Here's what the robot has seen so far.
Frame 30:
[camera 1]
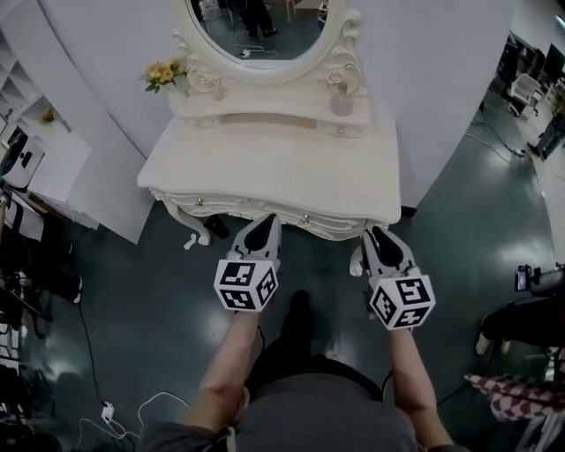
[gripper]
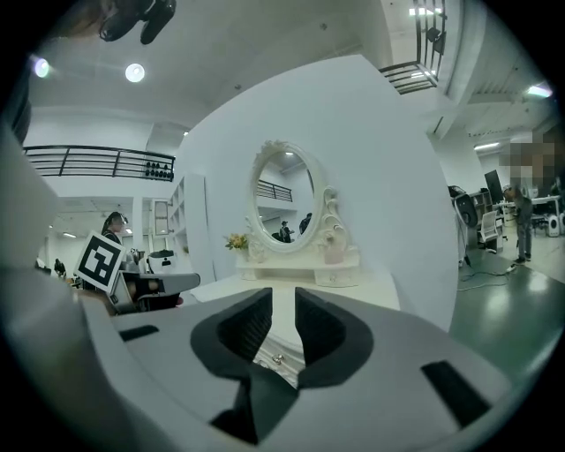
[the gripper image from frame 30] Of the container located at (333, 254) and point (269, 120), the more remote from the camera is point (269, 120).
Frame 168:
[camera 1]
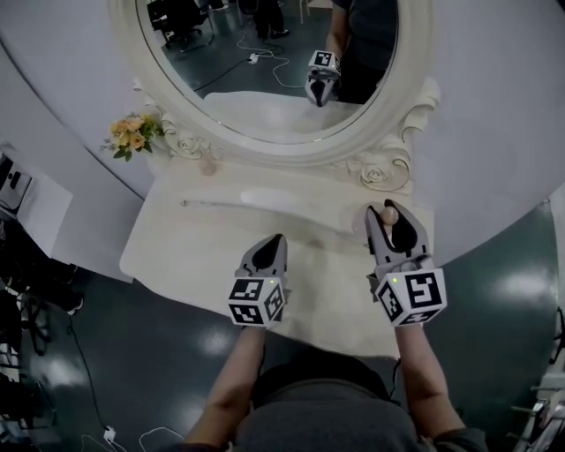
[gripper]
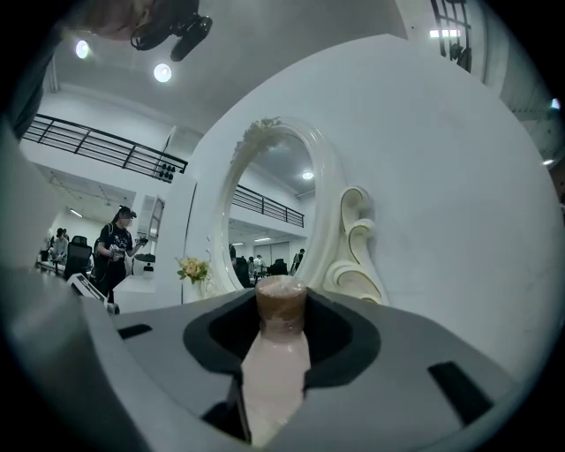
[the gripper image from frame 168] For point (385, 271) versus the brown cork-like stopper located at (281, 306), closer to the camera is the brown cork-like stopper located at (281, 306).
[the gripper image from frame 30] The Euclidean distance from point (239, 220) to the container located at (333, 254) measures 0.788 m.
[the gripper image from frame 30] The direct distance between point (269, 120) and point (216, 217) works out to 1.002 m.
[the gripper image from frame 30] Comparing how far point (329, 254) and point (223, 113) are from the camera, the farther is point (223, 113).
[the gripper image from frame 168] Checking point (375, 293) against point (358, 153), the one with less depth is point (375, 293).
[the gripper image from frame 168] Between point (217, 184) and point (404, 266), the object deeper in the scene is point (217, 184).
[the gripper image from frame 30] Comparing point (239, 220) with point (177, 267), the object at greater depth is point (177, 267).
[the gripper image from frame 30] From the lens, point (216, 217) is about 1.269 m away.
